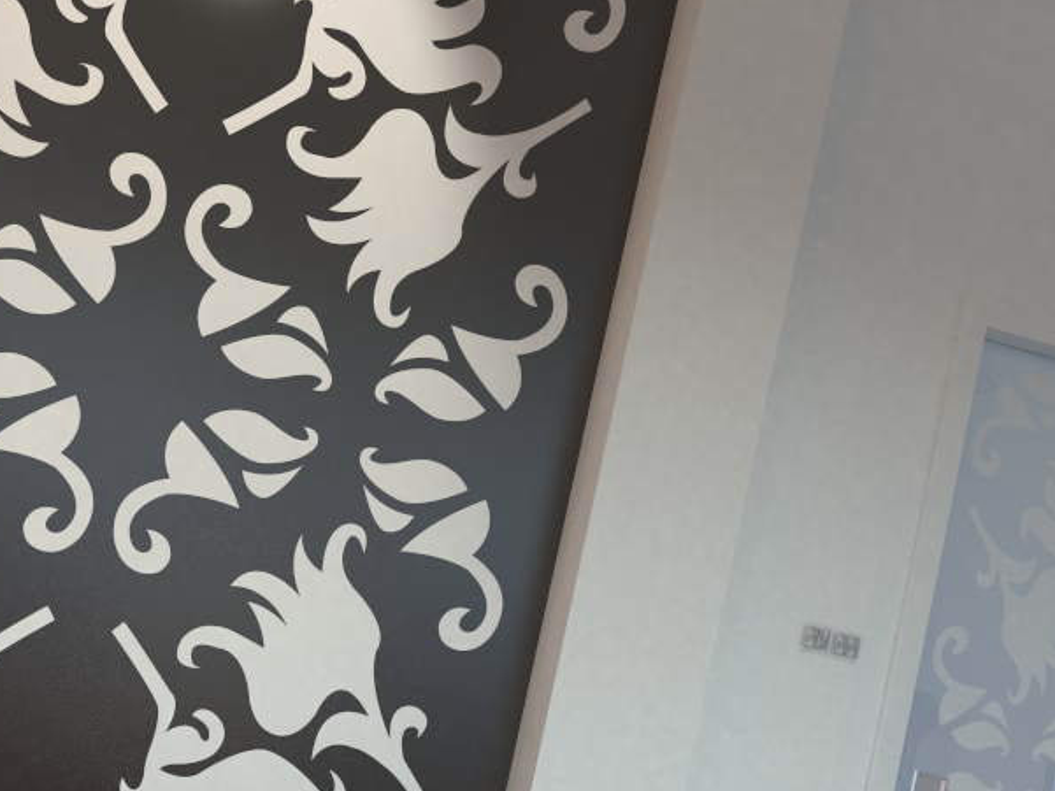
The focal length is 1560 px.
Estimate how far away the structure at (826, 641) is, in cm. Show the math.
Opposite edges: (801, 636), (859, 649)
True span ≈ 16.2 cm
Apparent span = √((859 − 801)² + (649 − 636)²) = 59 px
Depth = focal length × true span ÷ apparent span = 1560 × 16.2 ÷ 59 = 428.3 cm
